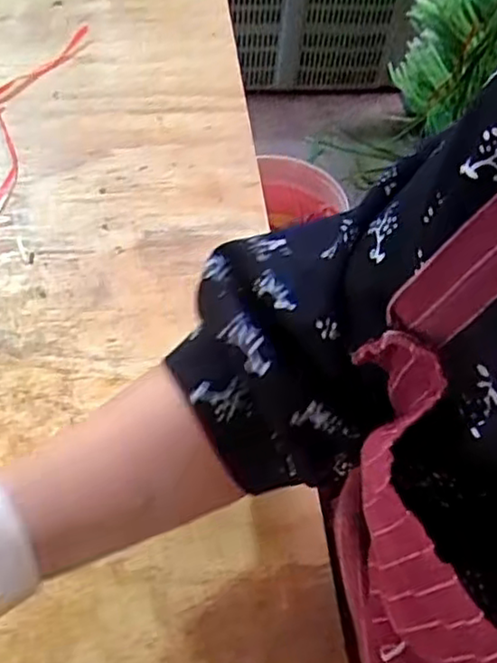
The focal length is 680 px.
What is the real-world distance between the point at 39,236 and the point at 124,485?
0.946ft

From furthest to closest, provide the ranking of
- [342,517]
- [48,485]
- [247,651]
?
[342,517] > [247,651] > [48,485]

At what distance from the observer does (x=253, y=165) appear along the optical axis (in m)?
0.596

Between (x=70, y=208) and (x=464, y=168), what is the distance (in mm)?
403

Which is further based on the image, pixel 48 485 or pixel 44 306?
pixel 44 306

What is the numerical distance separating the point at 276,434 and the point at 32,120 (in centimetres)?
43.7

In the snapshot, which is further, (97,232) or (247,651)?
(97,232)

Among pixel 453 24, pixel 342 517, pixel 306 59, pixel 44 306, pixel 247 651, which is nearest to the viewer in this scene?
pixel 247 651

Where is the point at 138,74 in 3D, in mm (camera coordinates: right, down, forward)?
(-111, -259, 672)

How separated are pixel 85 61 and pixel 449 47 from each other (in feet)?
2.712

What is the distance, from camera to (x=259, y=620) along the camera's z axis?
14.74 inches

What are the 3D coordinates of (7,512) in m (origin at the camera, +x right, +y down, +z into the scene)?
(-0.095, 0.071, 0.271)

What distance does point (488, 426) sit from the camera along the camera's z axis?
0.756 feet

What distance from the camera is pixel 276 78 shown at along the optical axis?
1.593m

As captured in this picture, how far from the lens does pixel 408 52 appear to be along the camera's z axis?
4.641 ft

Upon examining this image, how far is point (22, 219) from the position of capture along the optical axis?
538 millimetres

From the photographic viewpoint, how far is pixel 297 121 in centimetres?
152.0

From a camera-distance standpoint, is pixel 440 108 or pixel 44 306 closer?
pixel 44 306

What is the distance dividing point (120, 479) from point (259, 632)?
13.3cm

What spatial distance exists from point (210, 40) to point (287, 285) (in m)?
0.493

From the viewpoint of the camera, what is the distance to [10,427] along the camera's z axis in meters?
0.430

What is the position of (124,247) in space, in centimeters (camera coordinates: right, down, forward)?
(-9.7, -6.6, 52.7)

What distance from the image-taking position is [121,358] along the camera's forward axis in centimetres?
46.6
